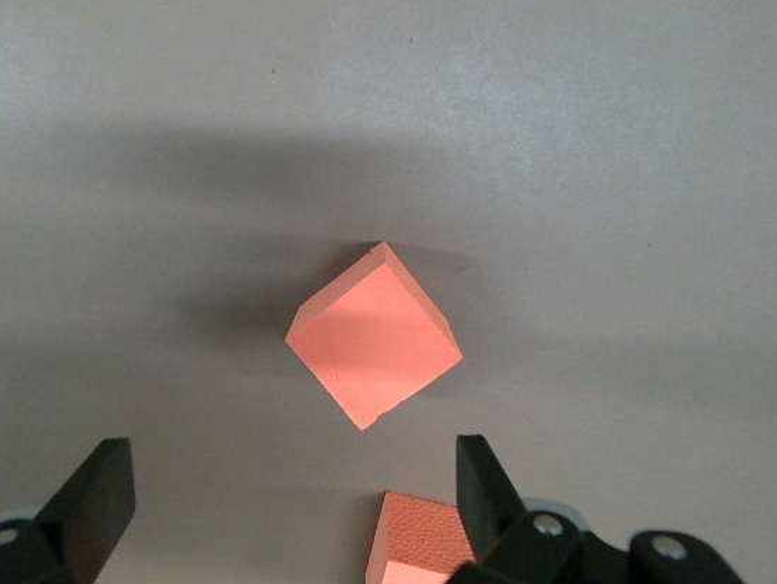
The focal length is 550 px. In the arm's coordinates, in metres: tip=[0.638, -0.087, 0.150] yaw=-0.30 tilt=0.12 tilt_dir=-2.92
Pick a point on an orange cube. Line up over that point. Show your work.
Orange cube: pixel (372, 335)
Spot straight below the gripper: (327, 335)
Error right in the picture ≈ 0.021 m
Error up in the picture ≈ 0.000 m
Picture right, in the arm's axes = (cos(yaw), sin(yaw)) = (cos(-0.30), sin(-0.30)) = (0.955, -0.296)
Picture up, in the arm's axes = (-sin(yaw), cos(yaw)) = (0.296, 0.955)
Move = error right × picture right + error up × picture up = 0.021 × (0.955, -0.296) + 0.000 × (0.296, 0.955) = (0.020, -0.006) m
Target = tip + move = (0.638, -0.087) + (0.020, -0.006) = (0.658, -0.093) m
Distance to move = √(0.020² + (-0.006)²) = 0.021 m
Lined up before the move (within 0.02 m)? 0.021 ≥ 0.02, so no
